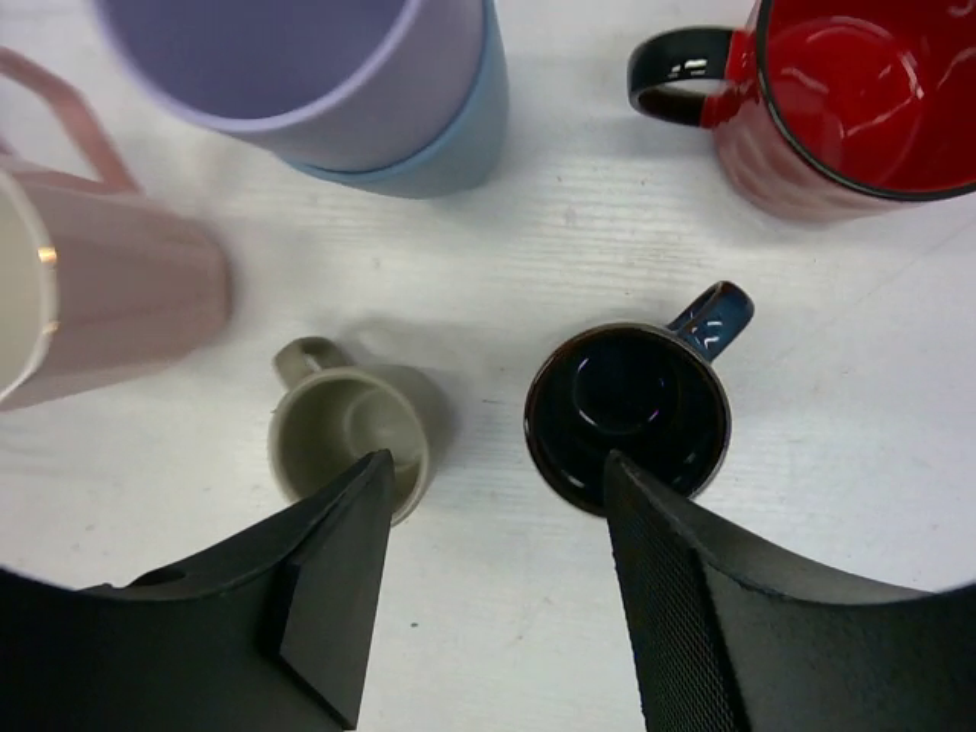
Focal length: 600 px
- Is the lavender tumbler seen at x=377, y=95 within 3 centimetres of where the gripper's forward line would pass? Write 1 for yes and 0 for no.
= 0
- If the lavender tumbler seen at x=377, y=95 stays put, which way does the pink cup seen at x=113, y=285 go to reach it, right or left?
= right
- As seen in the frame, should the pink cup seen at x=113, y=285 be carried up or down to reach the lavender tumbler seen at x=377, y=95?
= up
